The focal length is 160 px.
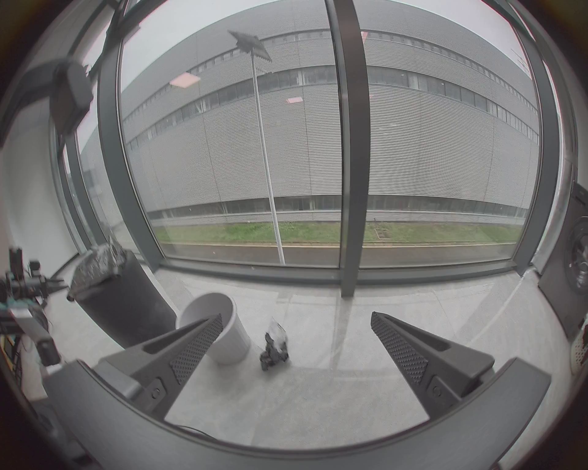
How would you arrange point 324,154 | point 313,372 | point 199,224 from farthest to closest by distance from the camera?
1. point 199,224
2. point 324,154
3. point 313,372

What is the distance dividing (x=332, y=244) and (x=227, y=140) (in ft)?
2.35

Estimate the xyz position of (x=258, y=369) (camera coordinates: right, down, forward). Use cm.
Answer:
(-13.4, 51.0, 49.2)

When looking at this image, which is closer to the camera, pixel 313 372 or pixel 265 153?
pixel 313 372

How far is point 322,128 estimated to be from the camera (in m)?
0.55

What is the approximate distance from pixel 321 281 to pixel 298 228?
31.1cm

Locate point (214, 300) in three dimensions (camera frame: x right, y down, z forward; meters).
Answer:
(-0.312, 0.252, 0.563)

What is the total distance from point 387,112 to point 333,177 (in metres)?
0.36

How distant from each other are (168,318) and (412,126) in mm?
1364

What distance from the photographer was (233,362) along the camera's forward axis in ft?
1.65

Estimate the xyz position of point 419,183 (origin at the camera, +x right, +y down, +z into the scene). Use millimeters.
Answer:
(567, -241, 584)

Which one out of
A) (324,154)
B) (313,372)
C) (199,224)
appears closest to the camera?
(313,372)

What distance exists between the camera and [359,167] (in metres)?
0.46

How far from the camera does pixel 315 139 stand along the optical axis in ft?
1.90

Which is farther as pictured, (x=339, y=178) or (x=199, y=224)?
(x=199, y=224)

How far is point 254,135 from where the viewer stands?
0.60 m

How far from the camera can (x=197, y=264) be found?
1026 mm

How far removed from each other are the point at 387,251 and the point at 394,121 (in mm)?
626

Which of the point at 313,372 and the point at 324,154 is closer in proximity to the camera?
the point at 313,372

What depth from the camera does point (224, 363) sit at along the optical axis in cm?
49.2

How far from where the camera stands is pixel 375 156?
1.867 ft

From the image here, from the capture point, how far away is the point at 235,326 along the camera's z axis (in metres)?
0.46

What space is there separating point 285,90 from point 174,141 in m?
0.63
